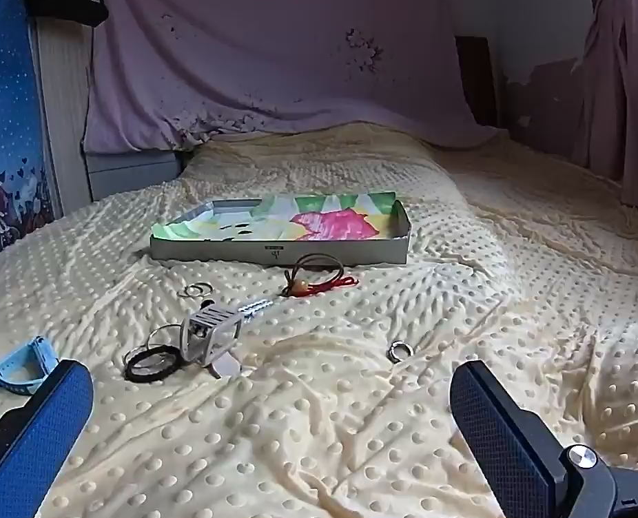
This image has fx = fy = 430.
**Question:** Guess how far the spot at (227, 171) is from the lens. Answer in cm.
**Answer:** Depth: 121.6 cm.

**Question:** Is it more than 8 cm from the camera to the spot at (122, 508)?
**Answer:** yes

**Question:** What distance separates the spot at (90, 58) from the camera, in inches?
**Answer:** It's 62.4 in away.

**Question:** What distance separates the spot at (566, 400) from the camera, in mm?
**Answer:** That's 308 mm.

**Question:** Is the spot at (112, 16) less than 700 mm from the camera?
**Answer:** no

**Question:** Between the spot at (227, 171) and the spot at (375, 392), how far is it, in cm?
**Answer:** Around 102.1 cm.

